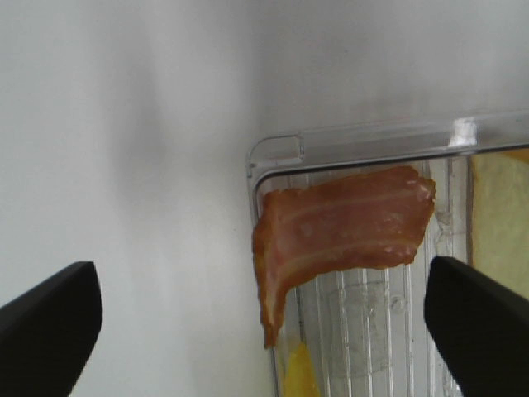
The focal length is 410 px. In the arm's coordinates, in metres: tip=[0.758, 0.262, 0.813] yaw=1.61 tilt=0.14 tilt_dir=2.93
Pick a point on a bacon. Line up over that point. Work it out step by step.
Bacon: pixel (343, 232)
Spot straight below the gripper: (261, 275)
Gap right in the image ≈ 0.043 m
Gap up in the image ≈ -0.011 m (as if seen from straight overhead; perspective puts the point's pixel above the landing spot)
Image right, in the arm's axes = (cos(yaw), sin(yaw)) = (cos(1.61), sin(1.61)) = (-0.039, 0.999)
Image up, in the arm's axes = (-sin(yaw), cos(yaw)) = (-0.999, -0.039)
Move = gap right × image right + gap up × image up = 0.043 × (-0.039, 0.999) + (-0.011) × (-0.999, -0.039) = (0.009, 0.043) m
Target = tip + move = (0.758, 0.262) + (0.009, 0.043) = (0.767, 0.305) m
Length of the move = √(0.009² + 0.043²) = 0.044 m
Lined up before moving (within 0.02 m)? 0.044 ≥ 0.02, so no
